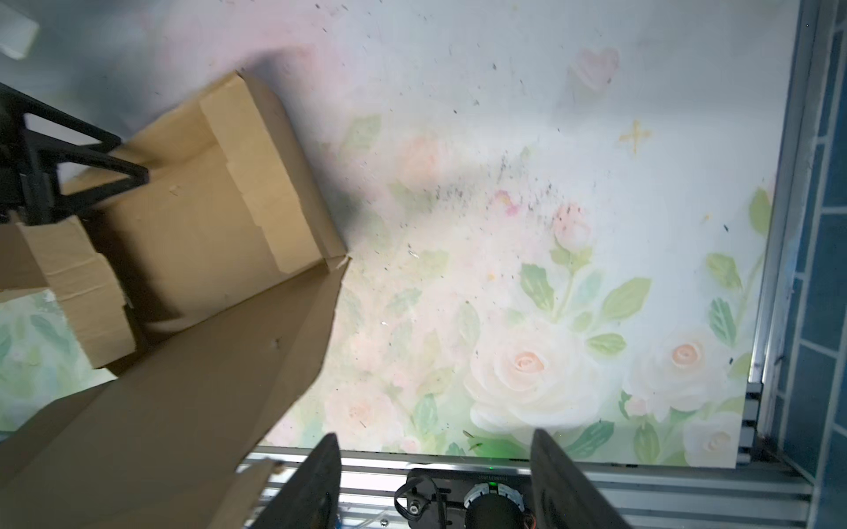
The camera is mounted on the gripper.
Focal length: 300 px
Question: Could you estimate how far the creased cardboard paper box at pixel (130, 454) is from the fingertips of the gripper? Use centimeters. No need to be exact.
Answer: 20 centimeters

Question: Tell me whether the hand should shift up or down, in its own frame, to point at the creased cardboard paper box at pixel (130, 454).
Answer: down

